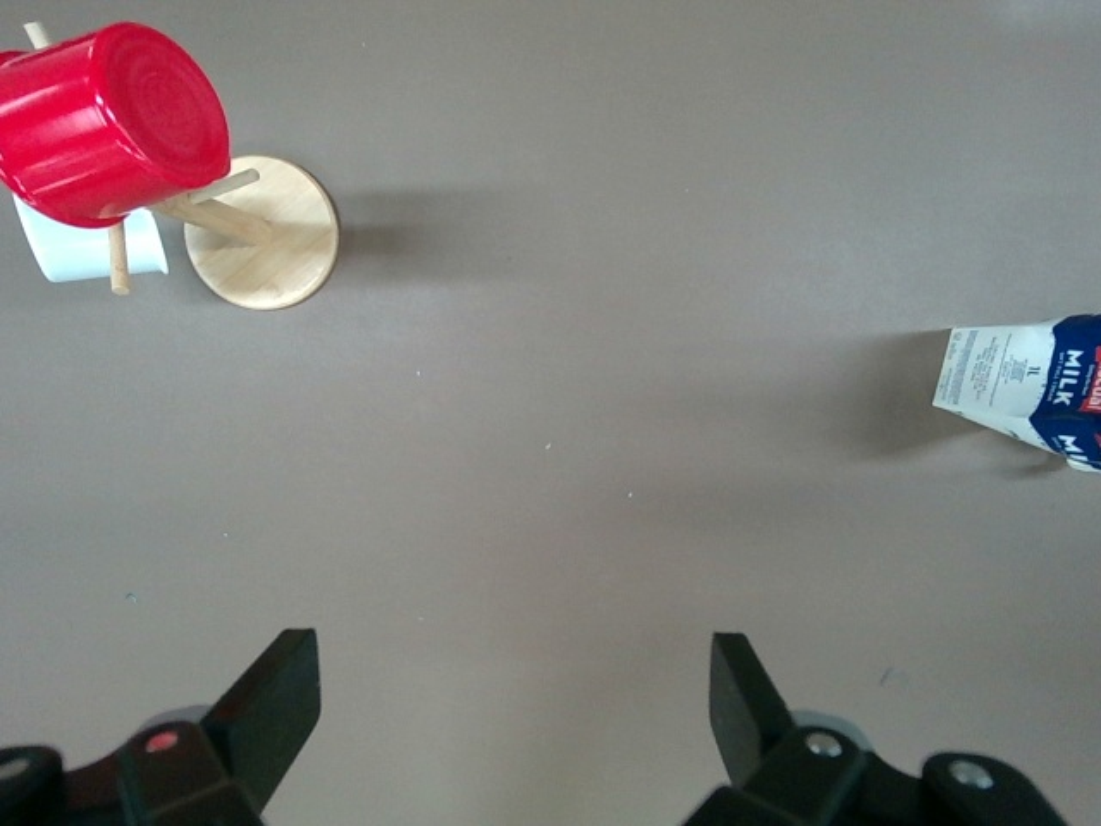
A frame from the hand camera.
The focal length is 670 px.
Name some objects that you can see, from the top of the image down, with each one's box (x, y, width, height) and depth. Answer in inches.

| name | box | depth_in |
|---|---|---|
| red mug | [0, 22, 231, 205] | 10.5 |
| wooden mug holder | [24, 22, 315, 288] | 21.5 |
| white mug | [14, 196, 155, 86] | 17.4 |
| milk carton | [934, 315, 167, 157] | 18.7 |

